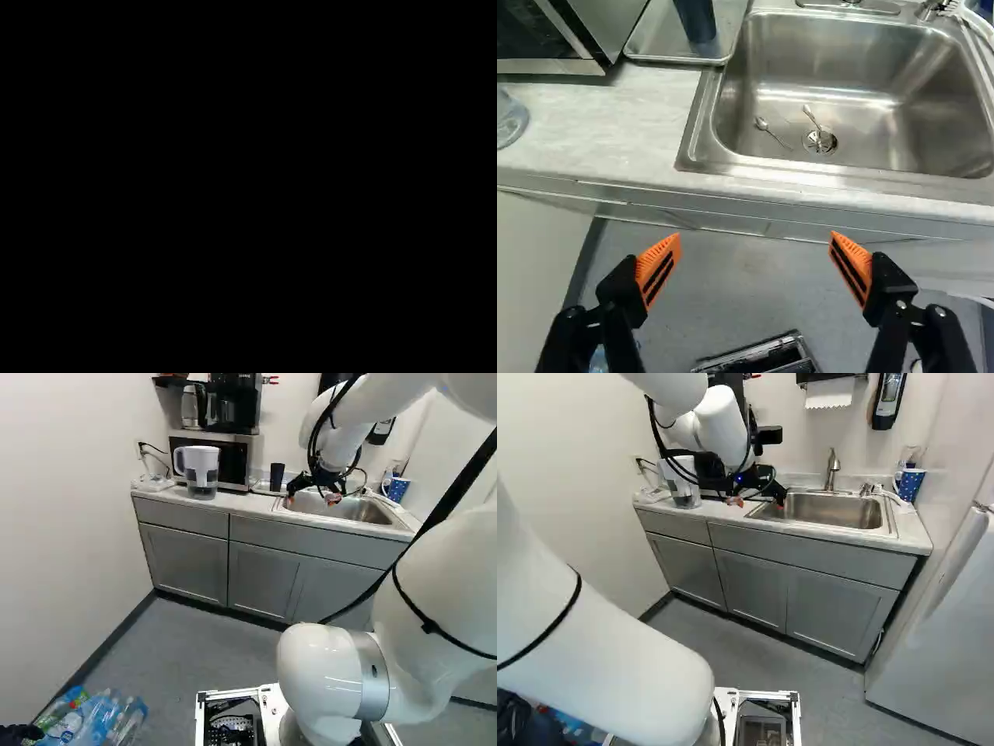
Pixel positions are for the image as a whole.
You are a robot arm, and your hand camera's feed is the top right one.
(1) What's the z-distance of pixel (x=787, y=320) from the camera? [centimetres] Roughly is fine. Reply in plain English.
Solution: The range from the camera to pixel (x=787, y=320) is 89cm.
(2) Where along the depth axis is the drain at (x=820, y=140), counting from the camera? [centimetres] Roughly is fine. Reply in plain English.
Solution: The drain at (x=820, y=140) appears at a camera distance of 57cm.
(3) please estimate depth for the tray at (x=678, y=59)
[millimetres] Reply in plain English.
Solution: The tray at (x=678, y=59) is at a depth of 415mm.
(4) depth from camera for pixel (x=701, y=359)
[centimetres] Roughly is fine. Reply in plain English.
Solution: The distance from the camera to pixel (x=701, y=359) is 84cm.
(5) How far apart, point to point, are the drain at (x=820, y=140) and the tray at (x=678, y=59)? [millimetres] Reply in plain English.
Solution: The distance separating the drain at (x=820, y=140) and the tray at (x=678, y=59) is roughly 426mm.
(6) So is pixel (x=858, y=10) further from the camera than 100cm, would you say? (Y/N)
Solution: N
